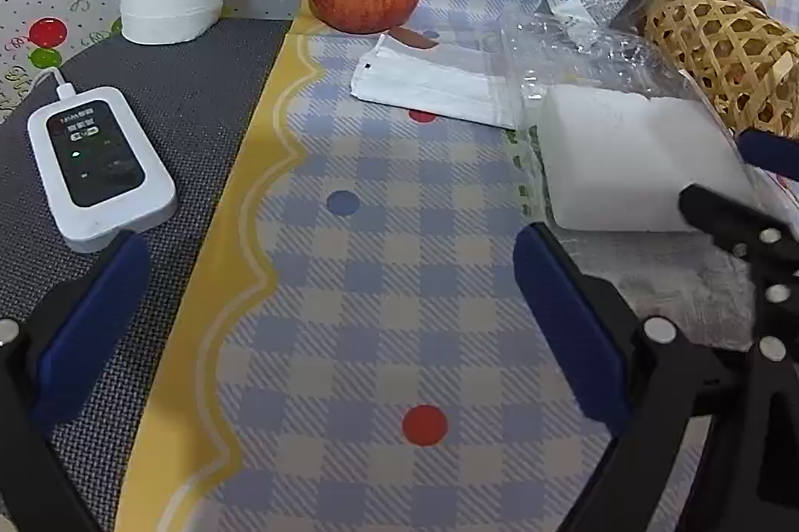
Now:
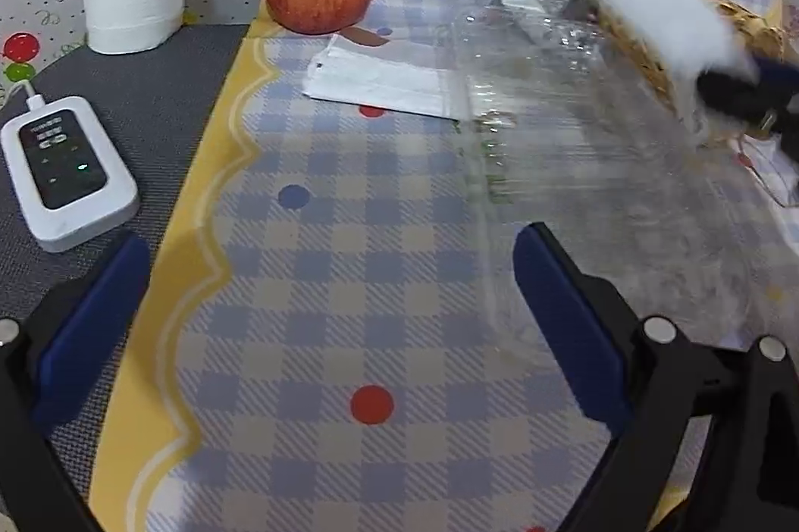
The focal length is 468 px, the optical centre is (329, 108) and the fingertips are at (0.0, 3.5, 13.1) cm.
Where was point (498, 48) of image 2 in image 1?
[547, 57]
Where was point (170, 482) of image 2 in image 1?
[207, 504]
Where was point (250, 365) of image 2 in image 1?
[297, 381]
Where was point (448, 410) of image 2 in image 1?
[503, 431]
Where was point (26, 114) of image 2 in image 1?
[55, 103]
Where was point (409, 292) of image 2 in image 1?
[464, 307]
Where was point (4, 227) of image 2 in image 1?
[29, 223]
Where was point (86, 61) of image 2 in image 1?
[117, 50]
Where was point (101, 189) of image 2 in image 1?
[138, 187]
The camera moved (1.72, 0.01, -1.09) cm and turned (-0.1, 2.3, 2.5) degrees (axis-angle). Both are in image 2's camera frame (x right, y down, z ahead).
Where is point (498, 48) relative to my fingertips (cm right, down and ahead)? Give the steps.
Same point in image 1: (547, 57)
Lens distortion: too large to triangulate
Depth by eye ≈ 31.3 cm
Right of the camera ≈ 11.9 cm
Down from the camera ≈ -4.2 cm
Offset = (right, down, depth) - fingertips = (11.9, -4.2, 31.3) - (0.0, 3.5, 13.1) = (11.9, -7.7, 18.2) cm
Between the fingers? no
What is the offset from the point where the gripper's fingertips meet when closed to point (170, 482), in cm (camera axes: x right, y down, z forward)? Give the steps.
Same point in image 1: (207, 504)
Lens distortion: too large to triangulate
Depth by eye ≈ 11.7 cm
Right of the camera ≈ -5.6 cm
Down from the camera ≈ 13.1 cm
Offset = (right, down, depth) - fingertips = (-5.6, 13.1, 11.7) - (0.0, 3.5, 13.1) = (-5.6, 9.6, -1.4) cm
Between the fingers? no
